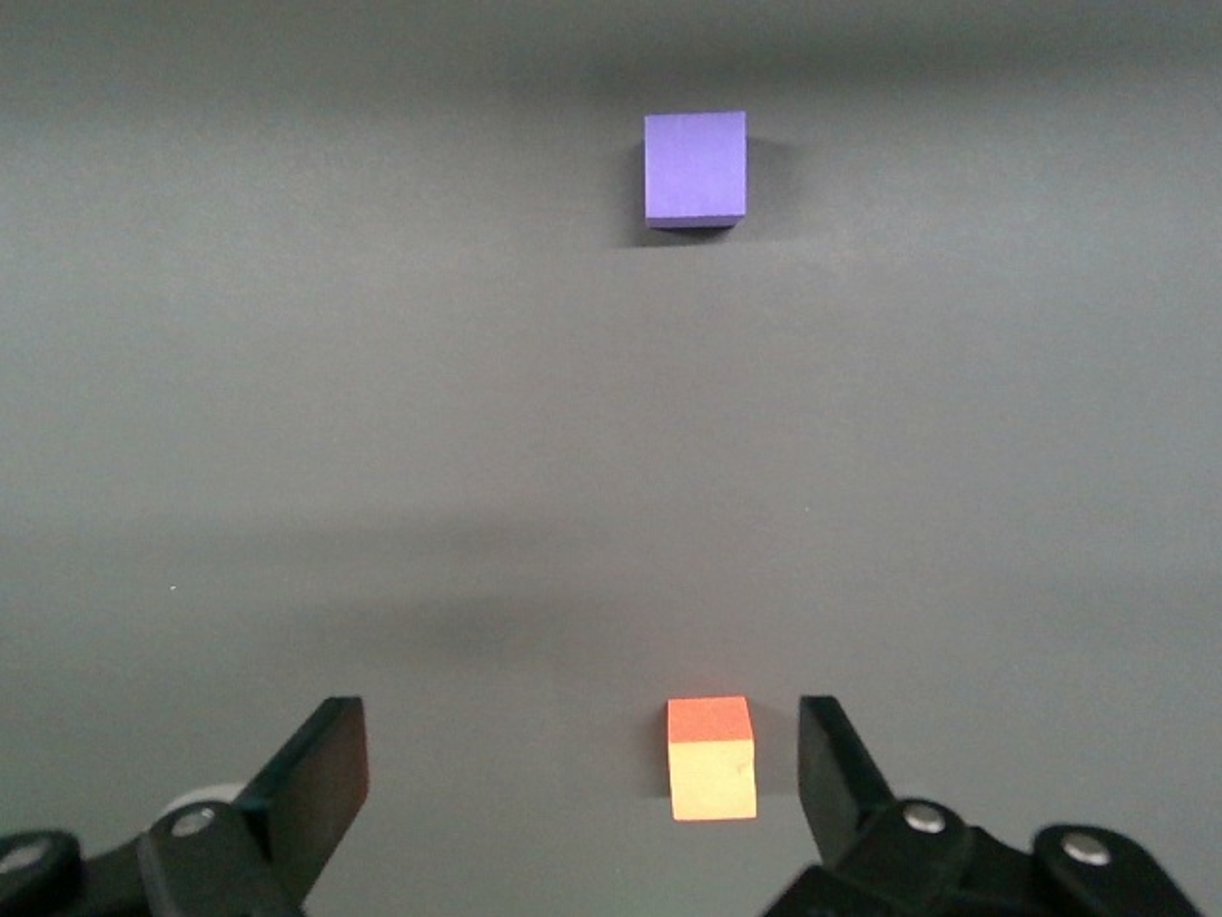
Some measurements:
From the image, the width of the orange block @ (711, 757) is estimated at 6 centimeters.
Between the purple block @ (695, 170) and the orange block @ (711, 757), the nearer to the camera turns out to be the purple block.
Taking depth into account, the purple block @ (695, 170) and the orange block @ (711, 757) are 40 centimeters apart.
